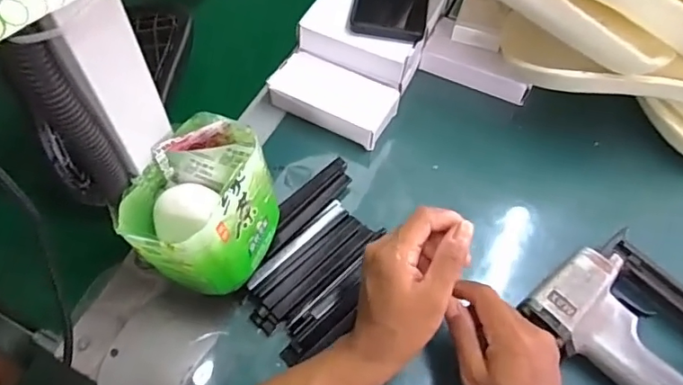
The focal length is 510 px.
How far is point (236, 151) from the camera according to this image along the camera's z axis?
36.1 centimetres

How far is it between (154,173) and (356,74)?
25.9 centimetres

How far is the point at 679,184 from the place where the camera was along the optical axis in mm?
546

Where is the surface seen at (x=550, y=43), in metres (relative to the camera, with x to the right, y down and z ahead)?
(0.212, -0.151, 0.522)

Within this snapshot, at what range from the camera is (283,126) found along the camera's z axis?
55.5 centimetres

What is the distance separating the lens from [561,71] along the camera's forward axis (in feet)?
1.678

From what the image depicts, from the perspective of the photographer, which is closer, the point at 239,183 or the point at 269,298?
the point at 239,183

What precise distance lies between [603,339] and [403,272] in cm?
18.0

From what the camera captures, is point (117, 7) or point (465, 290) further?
point (465, 290)

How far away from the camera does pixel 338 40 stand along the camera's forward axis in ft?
1.761

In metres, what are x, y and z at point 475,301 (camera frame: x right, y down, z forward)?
(0.098, 0.080, 0.376)

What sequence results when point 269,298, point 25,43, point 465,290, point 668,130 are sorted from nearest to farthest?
point 25,43
point 465,290
point 269,298
point 668,130

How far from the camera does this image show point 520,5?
0.456 meters

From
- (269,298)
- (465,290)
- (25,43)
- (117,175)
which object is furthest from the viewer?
(269,298)

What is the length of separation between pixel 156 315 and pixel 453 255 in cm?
25.9

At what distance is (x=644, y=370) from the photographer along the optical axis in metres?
0.387

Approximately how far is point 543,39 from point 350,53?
19.7 centimetres

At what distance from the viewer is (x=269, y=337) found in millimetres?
421

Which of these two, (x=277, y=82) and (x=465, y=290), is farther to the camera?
(x=277, y=82)

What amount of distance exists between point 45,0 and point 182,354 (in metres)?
0.290

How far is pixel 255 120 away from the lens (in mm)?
551

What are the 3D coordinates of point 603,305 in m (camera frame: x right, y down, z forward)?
(0.208, 0.090, 0.408)

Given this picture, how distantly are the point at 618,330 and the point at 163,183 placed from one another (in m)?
0.368
